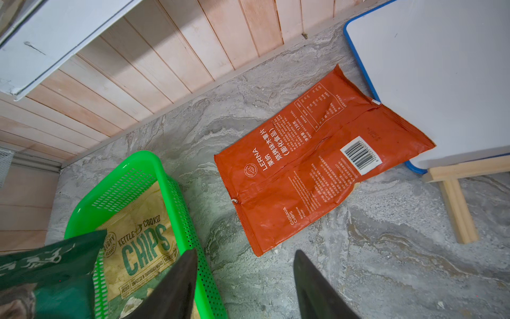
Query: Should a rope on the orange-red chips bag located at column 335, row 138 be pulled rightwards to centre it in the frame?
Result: no
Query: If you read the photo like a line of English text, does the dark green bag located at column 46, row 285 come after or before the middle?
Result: before
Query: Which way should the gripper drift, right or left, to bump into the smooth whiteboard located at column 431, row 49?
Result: right
